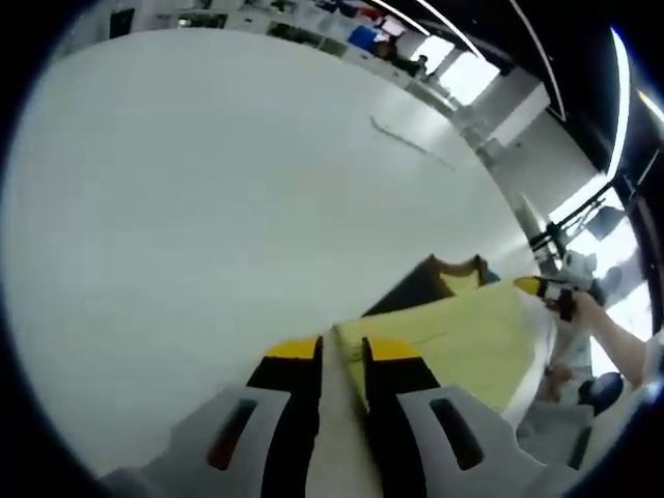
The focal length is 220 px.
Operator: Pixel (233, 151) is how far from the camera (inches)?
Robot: 6.9in
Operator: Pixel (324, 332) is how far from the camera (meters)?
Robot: 0.137m
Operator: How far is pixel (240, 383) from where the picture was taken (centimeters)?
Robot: 9.6cm
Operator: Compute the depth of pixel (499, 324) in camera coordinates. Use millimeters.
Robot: 235mm
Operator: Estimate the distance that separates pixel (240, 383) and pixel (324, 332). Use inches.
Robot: 2.5in
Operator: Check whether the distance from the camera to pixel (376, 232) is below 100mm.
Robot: no
